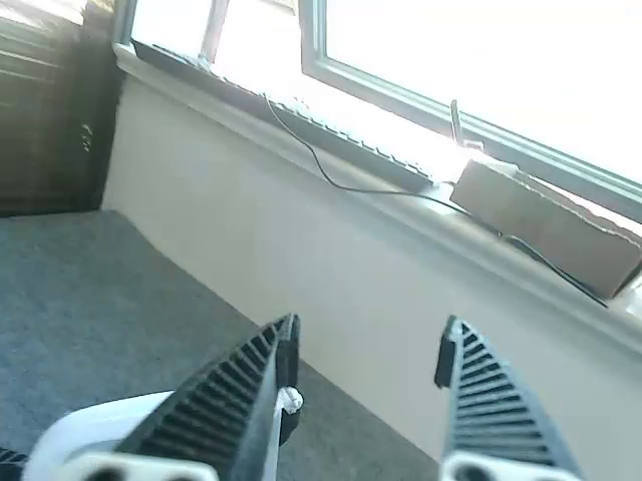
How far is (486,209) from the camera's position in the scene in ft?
1.480

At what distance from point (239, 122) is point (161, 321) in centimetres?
27.1

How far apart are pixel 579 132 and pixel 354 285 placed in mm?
521

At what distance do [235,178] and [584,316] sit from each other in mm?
446

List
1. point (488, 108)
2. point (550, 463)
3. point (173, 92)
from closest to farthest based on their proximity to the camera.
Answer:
point (550, 463) < point (173, 92) < point (488, 108)

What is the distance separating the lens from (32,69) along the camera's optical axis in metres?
0.651

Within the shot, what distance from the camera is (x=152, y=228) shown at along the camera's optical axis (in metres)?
0.725

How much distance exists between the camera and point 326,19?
38.94 inches

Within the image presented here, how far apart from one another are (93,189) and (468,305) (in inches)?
25.61

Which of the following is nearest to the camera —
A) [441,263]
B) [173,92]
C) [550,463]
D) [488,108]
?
[550,463]

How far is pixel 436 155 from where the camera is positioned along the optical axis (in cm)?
90.3

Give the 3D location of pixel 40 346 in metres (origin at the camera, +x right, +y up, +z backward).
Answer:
(-0.305, -0.110, -0.473)

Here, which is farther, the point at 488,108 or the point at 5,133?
the point at 488,108

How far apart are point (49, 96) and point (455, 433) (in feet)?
2.604

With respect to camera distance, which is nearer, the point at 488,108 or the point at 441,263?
the point at 441,263

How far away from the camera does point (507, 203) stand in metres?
0.437

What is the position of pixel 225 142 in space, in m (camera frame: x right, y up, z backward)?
(-0.147, 0.134, -0.617)

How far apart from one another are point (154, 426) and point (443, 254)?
437 millimetres

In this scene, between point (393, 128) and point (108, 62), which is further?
point (393, 128)

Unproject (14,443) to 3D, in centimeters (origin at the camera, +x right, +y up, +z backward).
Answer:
(-26.3, -16.7, -37.1)

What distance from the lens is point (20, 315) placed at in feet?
1.644

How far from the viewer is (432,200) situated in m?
0.482

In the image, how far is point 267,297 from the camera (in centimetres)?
62.6
